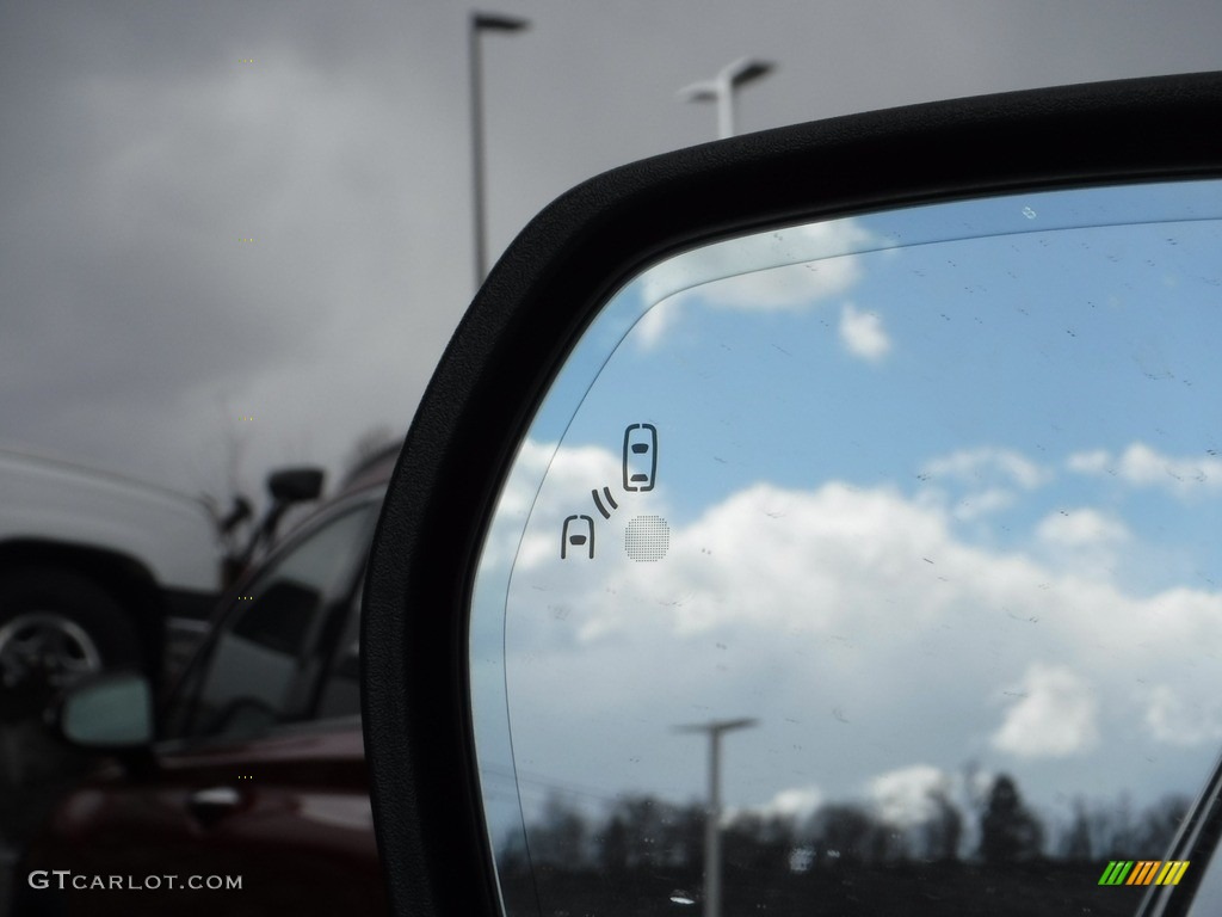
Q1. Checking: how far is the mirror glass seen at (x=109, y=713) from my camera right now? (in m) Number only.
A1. 3.93

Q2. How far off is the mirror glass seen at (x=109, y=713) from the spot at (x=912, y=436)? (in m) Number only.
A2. 2.15

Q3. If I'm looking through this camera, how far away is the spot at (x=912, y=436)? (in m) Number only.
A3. 2.23

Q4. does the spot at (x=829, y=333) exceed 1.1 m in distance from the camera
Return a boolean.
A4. True

